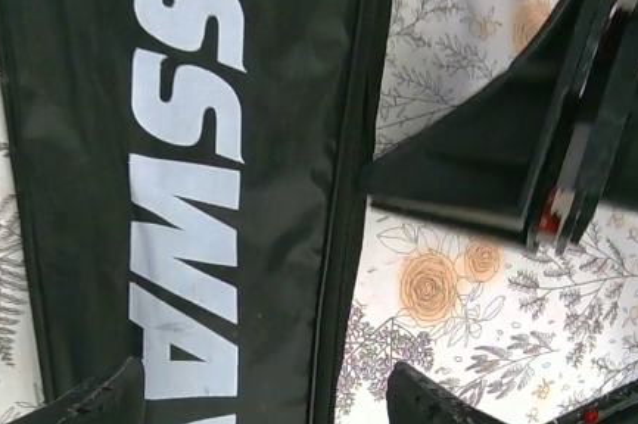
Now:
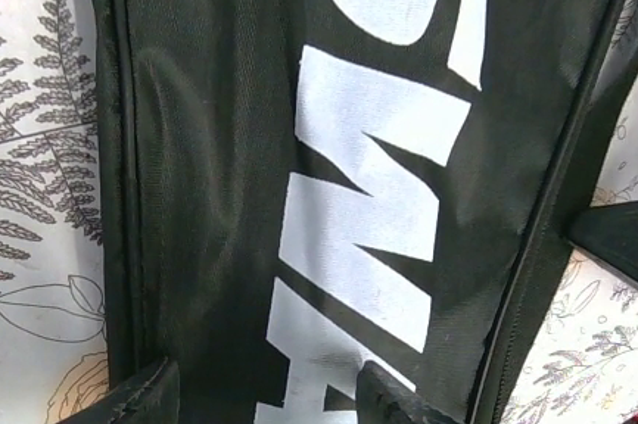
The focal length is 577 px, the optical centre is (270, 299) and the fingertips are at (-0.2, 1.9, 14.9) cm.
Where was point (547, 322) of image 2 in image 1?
[466, 323]
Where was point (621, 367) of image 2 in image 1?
[546, 364]
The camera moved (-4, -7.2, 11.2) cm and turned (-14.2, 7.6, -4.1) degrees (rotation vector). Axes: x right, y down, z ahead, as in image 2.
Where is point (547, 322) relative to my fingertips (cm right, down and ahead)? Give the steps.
Match in image 1: (466, 323)
Lens distortion: small
With the camera's turn undone = (466, 323) rotated by (14.2, -7.6, 4.1) degrees = (389, 191)
Shift in x = 389 − 547 = -158 px
Pixels from centre = 389 − 270 = 119 px
Depth = (focal length × move right − pixels from centre × move ahead) ÷ shift = (577 × (-4) − 119 × 11.2) ÷ (-158) = (-2308 − 1332.8) ÷ (-158) = -3640.8 ÷ (-158) = 23.0 cm
Right of the camera ≈ 11.2 cm
Down from the camera ≈ 0.9 cm
Offset = (right, down, depth) − fingertips = (11.2, 0.9, 23.0) − (-0.2, 1.9, 14.9) = (11.4, -1.0, 8.1) cm
Between the fingers? no
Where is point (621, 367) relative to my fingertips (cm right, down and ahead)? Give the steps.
Match in image 1: (546, 364)
Lens distortion: small
With the camera's turn undone = (546, 364) rotated by (14.2, -7.6, 4.1) degrees = (457, 237)
Shift in x = 457 − 621 = -164 px
Pixels from centre = 457 − 270 = 187 px
Depth = (focal length × move right − pixels from centre × move ahead) ÷ shift = (577 × (-4) − 187 × 11.2) ÷ (-164) = (-2308 − 2094.4) ÷ (-164) = -4402.4 ÷ (-164) = 26.8 cm
Right of the camera ≈ 16.5 cm
Down from the camera ≈ 3.2 cm
Offset = (right, down, depth) − fingertips = (16.5, 3.2, 26.8) − (-0.2, 1.9, 14.9) = (16.7, 1.3, 11.9) cm
Between the fingers? no
